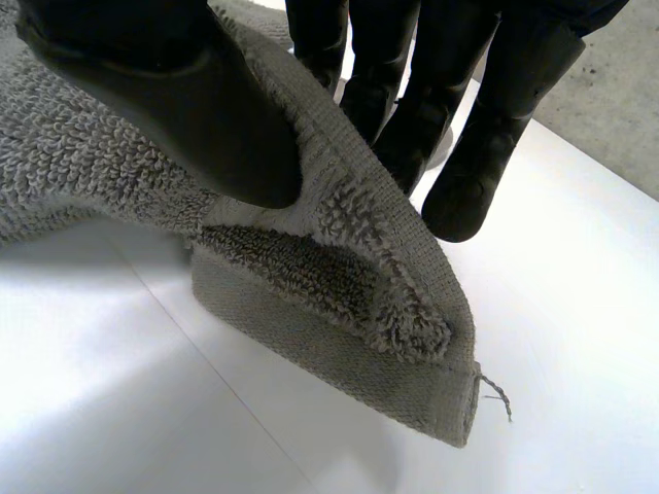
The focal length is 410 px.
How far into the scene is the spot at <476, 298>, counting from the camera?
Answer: It's about 27.5 cm away.
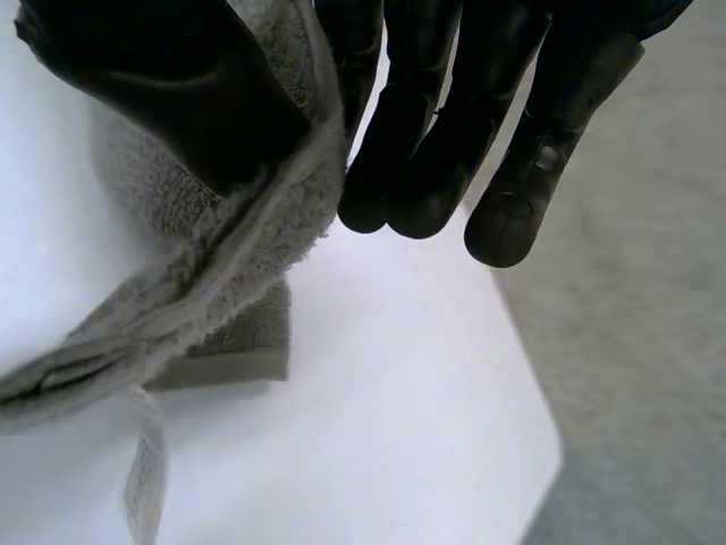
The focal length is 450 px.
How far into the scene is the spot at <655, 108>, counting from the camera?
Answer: It's about 54.3 cm away.
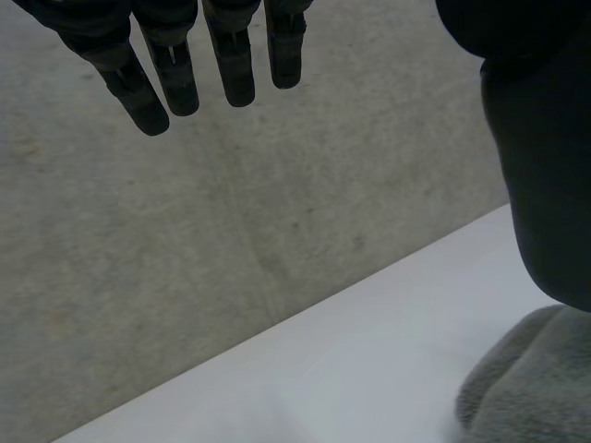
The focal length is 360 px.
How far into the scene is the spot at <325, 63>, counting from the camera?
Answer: It's about 70.4 cm away.
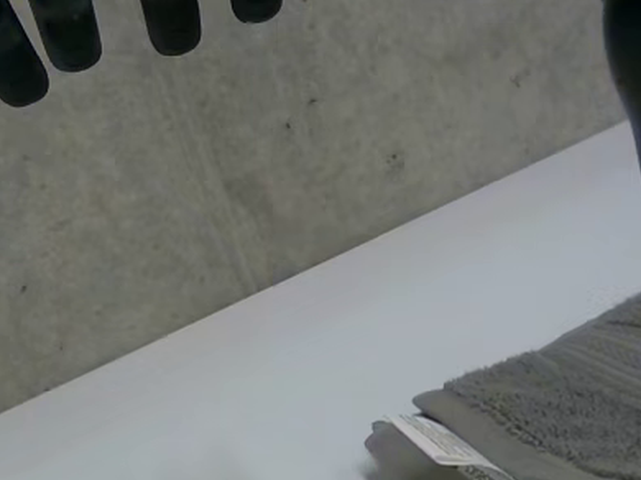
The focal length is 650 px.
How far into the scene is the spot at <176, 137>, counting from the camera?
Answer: It's about 64.1 cm away.
